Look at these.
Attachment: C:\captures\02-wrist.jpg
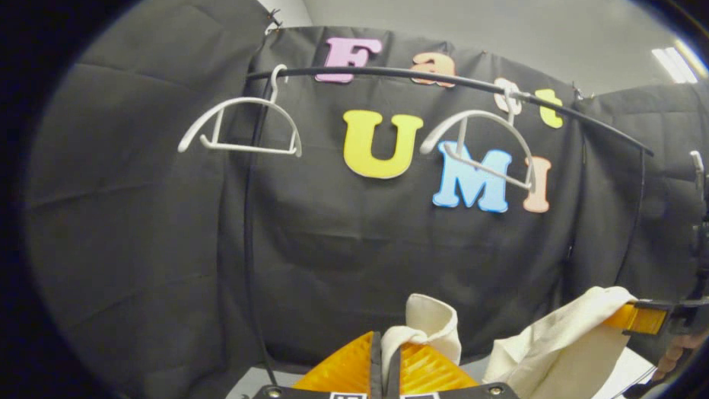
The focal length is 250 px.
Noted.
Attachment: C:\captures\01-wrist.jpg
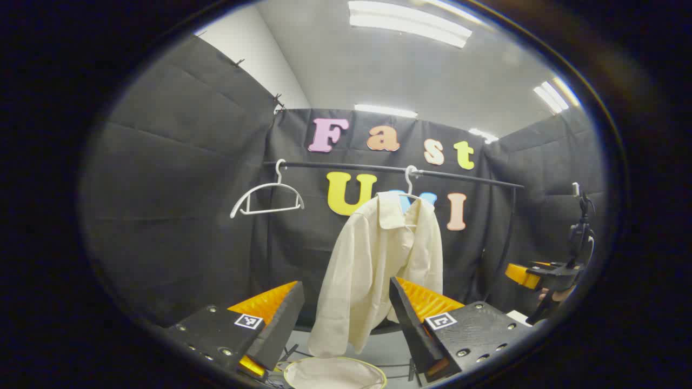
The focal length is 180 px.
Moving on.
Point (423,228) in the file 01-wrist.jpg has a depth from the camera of 526mm.
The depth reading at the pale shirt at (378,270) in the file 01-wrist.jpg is 417mm.
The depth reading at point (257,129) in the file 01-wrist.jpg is 1089mm.
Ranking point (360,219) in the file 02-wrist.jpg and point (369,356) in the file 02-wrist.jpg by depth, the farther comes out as point (360,219) in the file 02-wrist.jpg.
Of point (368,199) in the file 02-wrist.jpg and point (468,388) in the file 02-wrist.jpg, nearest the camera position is point (468,388) in the file 02-wrist.jpg.
